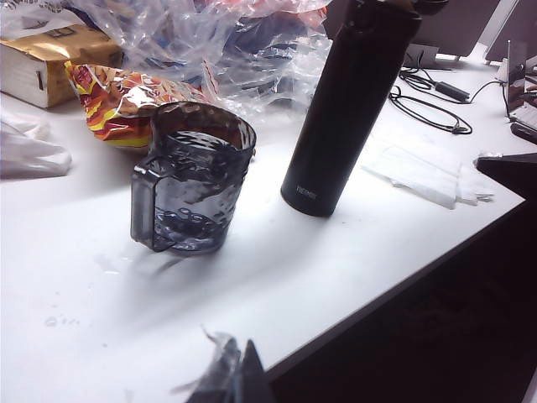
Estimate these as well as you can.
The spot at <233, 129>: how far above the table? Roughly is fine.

It's 9 centimetres up.

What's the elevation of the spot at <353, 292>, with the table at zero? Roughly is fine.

It's 0 centimetres up.

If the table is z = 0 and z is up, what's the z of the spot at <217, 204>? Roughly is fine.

Its height is 5 centimetres.

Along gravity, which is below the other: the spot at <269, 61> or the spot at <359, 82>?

It's the spot at <269, 61>.

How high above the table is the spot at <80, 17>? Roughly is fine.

Its height is 7 centimetres.

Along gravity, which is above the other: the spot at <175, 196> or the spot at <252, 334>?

The spot at <175, 196> is higher.

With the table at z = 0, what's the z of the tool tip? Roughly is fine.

The tips are 13 centimetres up.

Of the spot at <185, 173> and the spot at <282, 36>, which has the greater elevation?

The spot at <282, 36> is higher.

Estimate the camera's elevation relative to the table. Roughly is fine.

The camera is at 22 centimetres.

